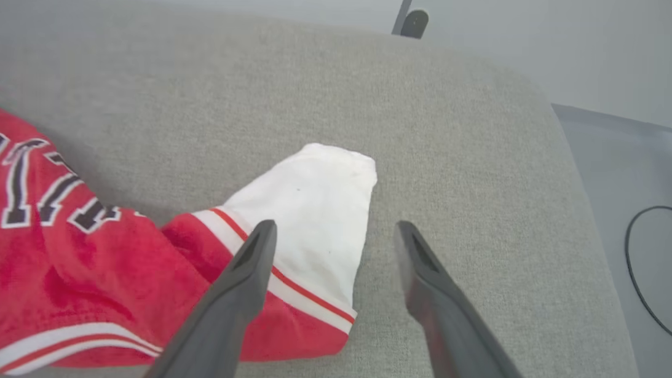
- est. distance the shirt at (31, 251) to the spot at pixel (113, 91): 14.9 centimetres
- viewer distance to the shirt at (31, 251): 14.3 centimetres
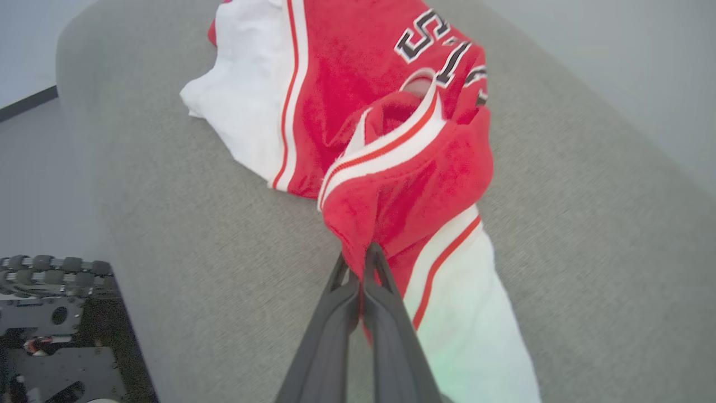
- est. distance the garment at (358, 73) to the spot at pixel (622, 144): 25.4 centimetres
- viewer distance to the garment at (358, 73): 21.1 centimetres
